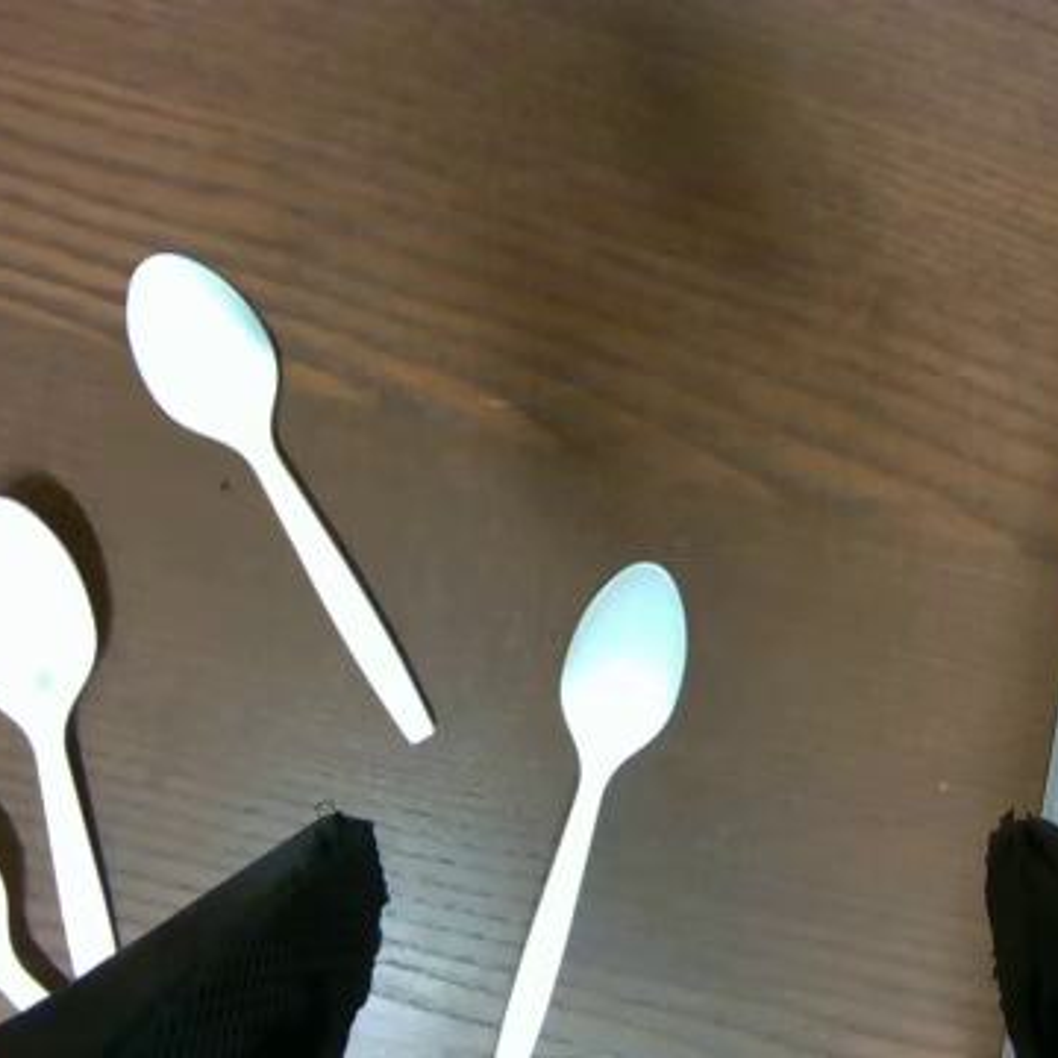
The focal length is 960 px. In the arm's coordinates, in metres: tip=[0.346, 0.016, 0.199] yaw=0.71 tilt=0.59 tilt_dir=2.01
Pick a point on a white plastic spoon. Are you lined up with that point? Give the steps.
White plastic spoon: pixel (624, 662)
Where the gripper would land: (551, 705)
Offset right in the picture ~ 0.023 m
Offset up in the picture ~ 0.015 m
Picture right, in the arm's axes = (cos(yaw), sin(yaw)) = (cos(0.71), sin(0.71)) = (0.758, 0.652)
Picture up, in the arm's axes = (-sin(yaw), cos(yaw)) = (-0.652, 0.758)
Move = offset right * picture right + offset up * picture up = 0.023 * (0.758, 0.652) + 0.015 * (-0.652, 0.758) = (0.008, 0.026) m
Target = tip + move = (0.346, 0.016) + (0.008, 0.026) = (0.354, 0.042) m
Length of the move = sqrt(0.008**2 + 0.026**2) = 0.027 m
Lined up (within 0.02 m)? 0.027 >= 0.02, so no
